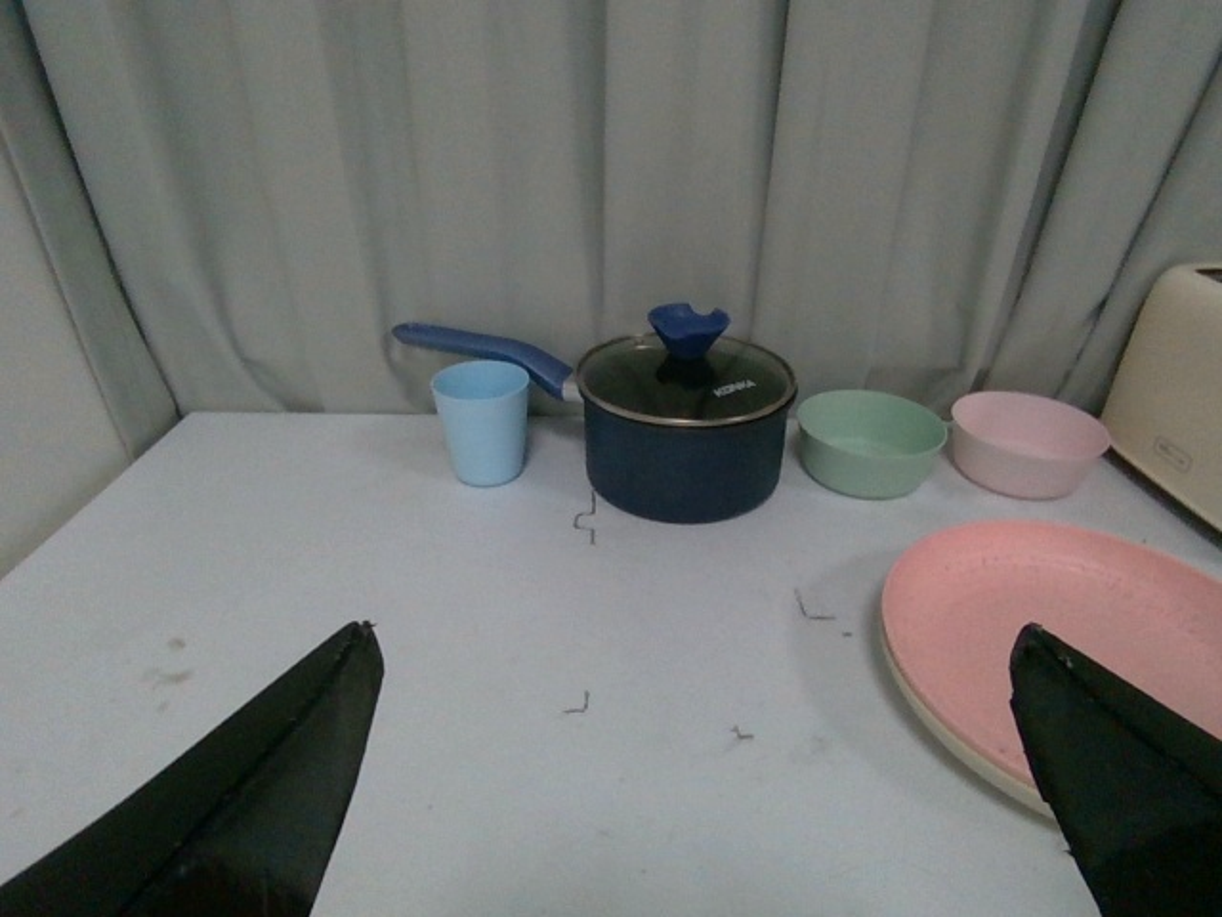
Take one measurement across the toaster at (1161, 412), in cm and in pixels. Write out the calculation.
True size ≈ 16.8 cm
Edge pixels: (1161, 276), (1161, 488)
Size in the image = 488 - 276 = 212 px
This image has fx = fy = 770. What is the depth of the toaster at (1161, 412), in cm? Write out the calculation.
Depth = focal length × true size / size in the image = 770 × 16.8 / 212 = 61.0 cm
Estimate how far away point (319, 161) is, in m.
0.572
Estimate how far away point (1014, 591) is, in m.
0.488
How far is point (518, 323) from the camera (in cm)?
65.2
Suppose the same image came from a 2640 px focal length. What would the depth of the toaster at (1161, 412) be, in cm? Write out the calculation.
Depth = focal length × true size / size in the image = 2640 × 16.8 / 212 = 209.2 cm
